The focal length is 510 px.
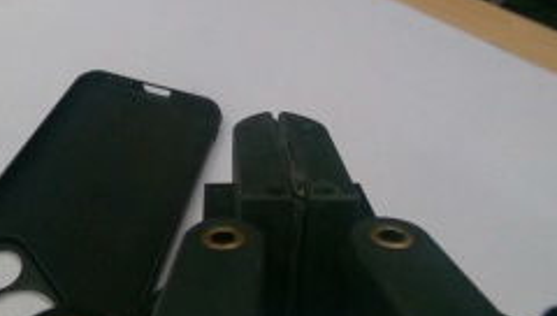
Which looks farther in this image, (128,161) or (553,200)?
(553,200)

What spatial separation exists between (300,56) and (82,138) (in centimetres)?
14.1

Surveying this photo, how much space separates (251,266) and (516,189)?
23.4cm

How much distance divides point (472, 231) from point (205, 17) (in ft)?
0.652

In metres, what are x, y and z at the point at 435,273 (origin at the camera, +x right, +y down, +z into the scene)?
(0.019, 0.014, 0.066)

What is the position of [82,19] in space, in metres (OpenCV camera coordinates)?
(-0.121, -0.085, 0.296)

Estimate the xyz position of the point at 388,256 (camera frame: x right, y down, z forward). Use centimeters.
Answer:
(1.4, 1.3, 6.9)

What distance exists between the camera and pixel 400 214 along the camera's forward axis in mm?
241

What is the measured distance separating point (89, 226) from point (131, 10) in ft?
0.536

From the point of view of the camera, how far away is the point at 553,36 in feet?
1.341

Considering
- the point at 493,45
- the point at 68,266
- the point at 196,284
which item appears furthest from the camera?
the point at 493,45

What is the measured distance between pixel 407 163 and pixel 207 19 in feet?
0.503

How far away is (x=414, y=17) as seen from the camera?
359mm

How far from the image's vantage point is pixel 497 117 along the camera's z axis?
301 millimetres

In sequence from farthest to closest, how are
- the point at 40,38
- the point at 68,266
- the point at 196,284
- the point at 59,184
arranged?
the point at 40,38, the point at 59,184, the point at 68,266, the point at 196,284

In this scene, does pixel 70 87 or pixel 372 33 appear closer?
pixel 70 87

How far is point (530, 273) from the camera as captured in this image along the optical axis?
9.18 inches

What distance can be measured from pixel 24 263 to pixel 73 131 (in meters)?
0.071

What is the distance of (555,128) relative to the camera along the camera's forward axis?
0.993ft

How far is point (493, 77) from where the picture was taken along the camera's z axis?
0.326 metres

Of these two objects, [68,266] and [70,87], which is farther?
[70,87]

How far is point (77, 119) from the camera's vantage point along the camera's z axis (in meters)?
0.240

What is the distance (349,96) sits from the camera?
0.954 ft
